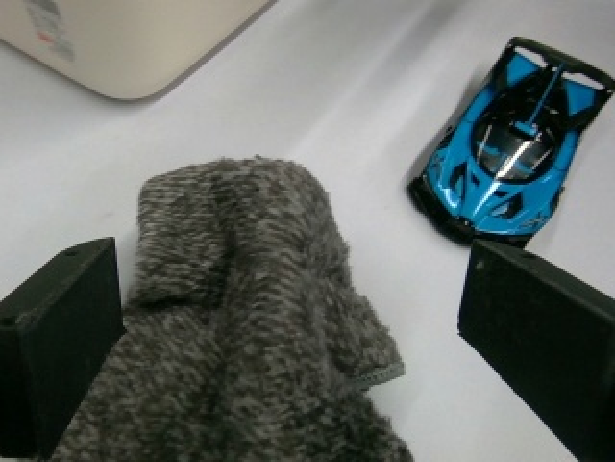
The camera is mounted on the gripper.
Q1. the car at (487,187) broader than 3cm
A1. Yes.

